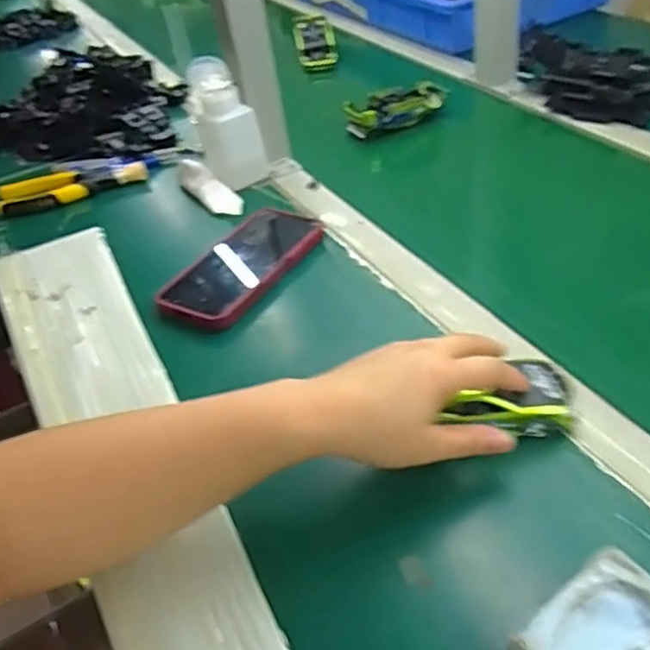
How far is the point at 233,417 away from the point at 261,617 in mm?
112

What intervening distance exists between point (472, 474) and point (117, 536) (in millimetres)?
217

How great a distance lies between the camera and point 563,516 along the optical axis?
39.0 centimetres

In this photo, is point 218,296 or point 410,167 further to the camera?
point 410,167

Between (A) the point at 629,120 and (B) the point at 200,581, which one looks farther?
(A) the point at 629,120

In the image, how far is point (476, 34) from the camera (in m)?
0.90

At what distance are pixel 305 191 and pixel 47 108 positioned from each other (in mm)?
430

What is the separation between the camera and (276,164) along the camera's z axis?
777mm

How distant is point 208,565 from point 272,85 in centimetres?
53.0

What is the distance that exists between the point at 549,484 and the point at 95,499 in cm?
27.1

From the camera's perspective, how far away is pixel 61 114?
0.92 meters

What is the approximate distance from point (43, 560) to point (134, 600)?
0.184 ft

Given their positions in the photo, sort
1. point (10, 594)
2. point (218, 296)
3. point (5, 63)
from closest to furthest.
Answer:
point (10, 594), point (218, 296), point (5, 63)

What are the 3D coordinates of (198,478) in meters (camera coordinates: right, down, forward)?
(-0.070, 0.087, 0.373)

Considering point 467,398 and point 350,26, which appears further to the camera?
point 350,26

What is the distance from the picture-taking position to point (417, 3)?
3.277ft

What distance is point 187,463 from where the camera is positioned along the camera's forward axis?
37.2 centimetres

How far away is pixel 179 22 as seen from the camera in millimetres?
1681

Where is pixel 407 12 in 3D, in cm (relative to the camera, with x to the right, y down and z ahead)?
(12.8, -47.4, 102.2)

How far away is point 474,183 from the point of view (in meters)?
0.89

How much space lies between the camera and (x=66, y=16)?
139.1cm

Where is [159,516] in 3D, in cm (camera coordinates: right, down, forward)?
(-9.3, 10.9, 37.7)

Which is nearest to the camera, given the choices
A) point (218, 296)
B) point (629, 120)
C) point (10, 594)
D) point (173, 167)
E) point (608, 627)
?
point (608, 627)
